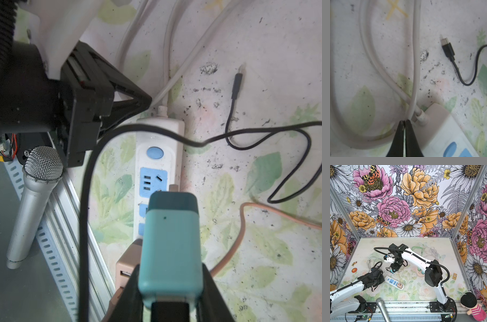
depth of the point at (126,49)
approx. 22.9 centimeters
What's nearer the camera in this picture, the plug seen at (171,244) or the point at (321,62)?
the plug seen at (171,244)
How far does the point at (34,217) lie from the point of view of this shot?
approx. 29.5 centimeters
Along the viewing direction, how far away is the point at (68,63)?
approx. 13.0 centimeters
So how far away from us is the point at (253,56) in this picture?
approx. 18.3 centimeters
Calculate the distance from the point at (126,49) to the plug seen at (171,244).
approx. 22.6 centimeters
